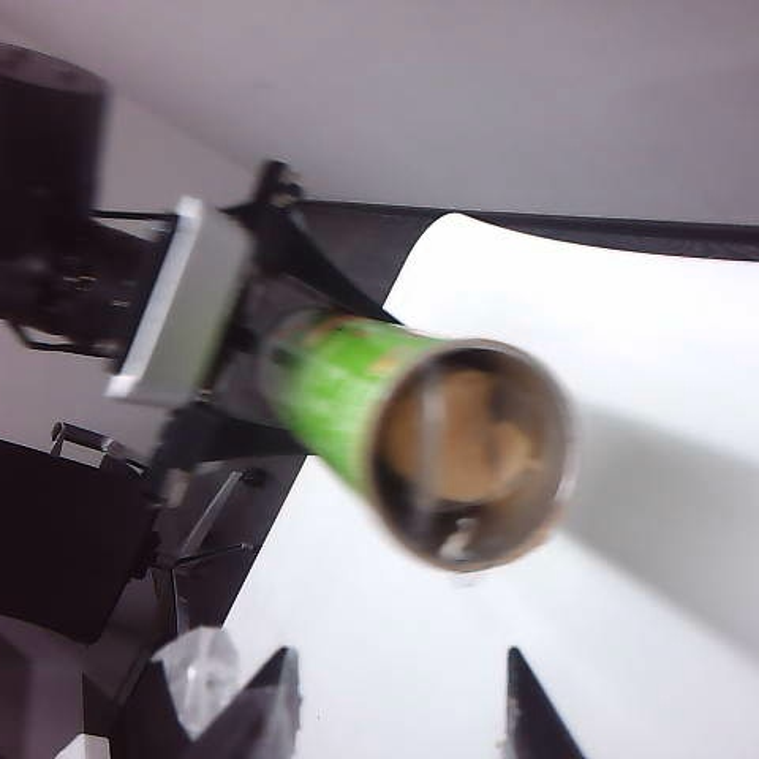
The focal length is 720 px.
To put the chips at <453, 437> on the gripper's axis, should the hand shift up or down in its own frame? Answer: Down.
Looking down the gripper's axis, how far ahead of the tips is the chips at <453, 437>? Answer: Approx. 0.114 m.
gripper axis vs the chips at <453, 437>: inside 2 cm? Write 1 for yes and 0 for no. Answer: 0
